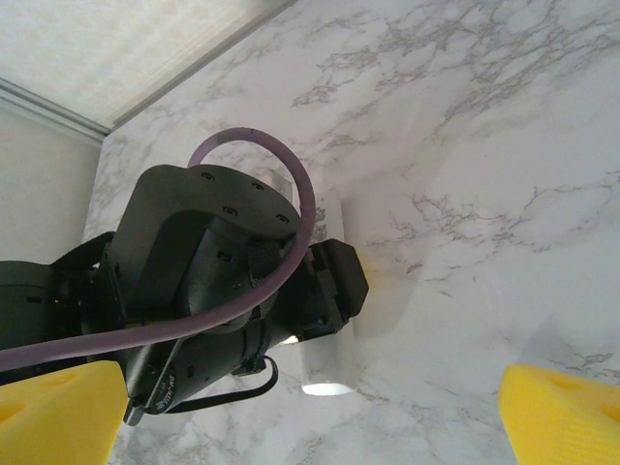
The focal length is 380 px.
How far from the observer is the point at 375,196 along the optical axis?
0.35 metres

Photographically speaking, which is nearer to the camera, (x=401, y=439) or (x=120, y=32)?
(x=401, y=439)

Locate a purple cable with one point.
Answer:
(306, 201)

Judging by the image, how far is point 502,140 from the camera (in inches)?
11.63

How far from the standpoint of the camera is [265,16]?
558 millimetres

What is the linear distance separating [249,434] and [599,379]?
296 mm

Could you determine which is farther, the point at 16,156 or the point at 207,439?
the point at 16,156

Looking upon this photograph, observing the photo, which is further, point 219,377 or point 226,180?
point 219,377

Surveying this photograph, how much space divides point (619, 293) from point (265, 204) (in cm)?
21.9

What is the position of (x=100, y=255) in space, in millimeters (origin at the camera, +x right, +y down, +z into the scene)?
(-115, 11, 208)

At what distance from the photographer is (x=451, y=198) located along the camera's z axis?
309 mm

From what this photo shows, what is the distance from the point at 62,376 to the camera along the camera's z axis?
0.269 ft

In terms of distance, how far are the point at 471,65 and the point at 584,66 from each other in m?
0.09

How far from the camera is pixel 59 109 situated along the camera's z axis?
31.14 inches

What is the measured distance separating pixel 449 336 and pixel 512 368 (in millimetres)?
206

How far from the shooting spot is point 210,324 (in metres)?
0.15

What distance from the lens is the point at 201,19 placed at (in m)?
0.58

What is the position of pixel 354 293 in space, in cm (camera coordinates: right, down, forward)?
(3.3, 4.3, 28.5)
